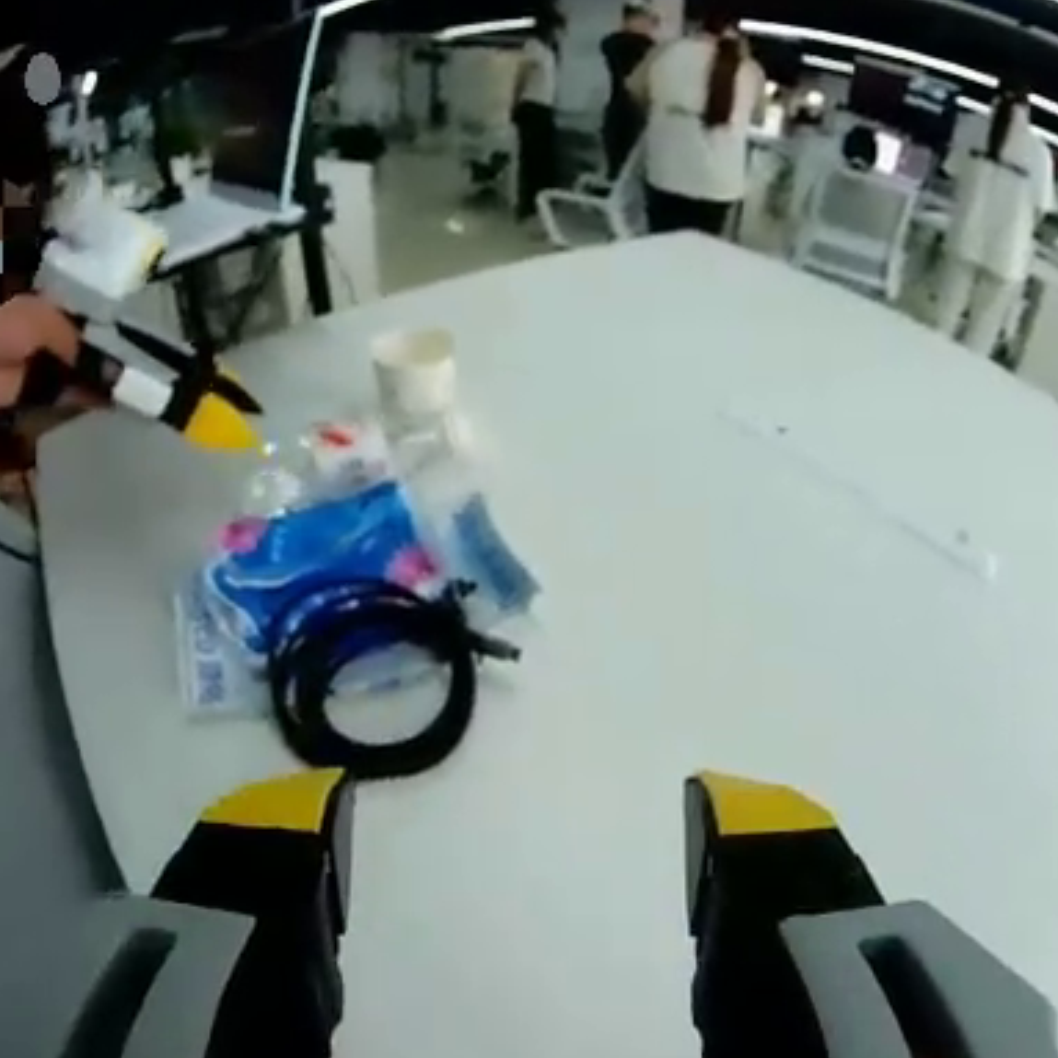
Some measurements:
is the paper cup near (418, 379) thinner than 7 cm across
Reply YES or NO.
YES

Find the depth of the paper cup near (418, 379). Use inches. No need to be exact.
16

